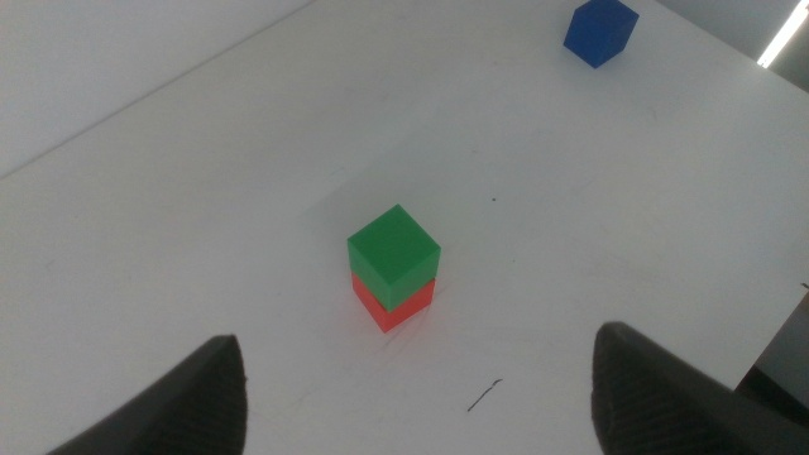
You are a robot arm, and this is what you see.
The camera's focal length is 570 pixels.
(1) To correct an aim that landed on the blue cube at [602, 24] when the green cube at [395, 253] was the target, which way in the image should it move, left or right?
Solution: Left
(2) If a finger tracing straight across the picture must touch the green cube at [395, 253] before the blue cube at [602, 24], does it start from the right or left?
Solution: Left
